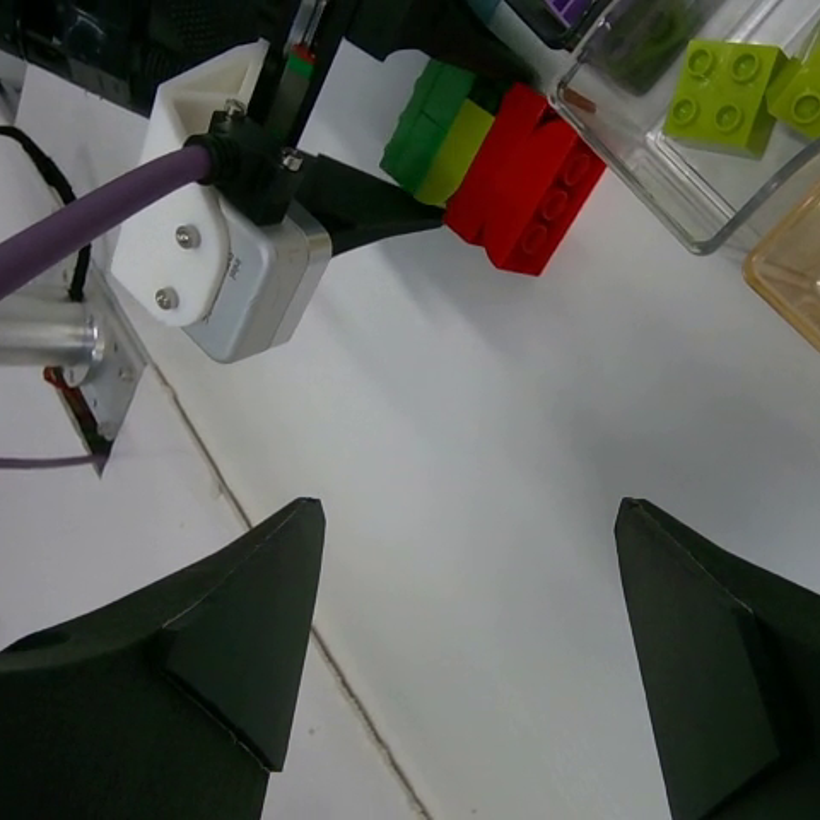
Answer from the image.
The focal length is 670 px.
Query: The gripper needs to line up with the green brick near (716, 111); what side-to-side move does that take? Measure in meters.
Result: 0.083 meters right
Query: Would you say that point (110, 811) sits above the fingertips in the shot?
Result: no
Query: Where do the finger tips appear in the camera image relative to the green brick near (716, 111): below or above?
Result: below
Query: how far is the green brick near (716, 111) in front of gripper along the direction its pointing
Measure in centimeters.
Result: 14.2 centimeters
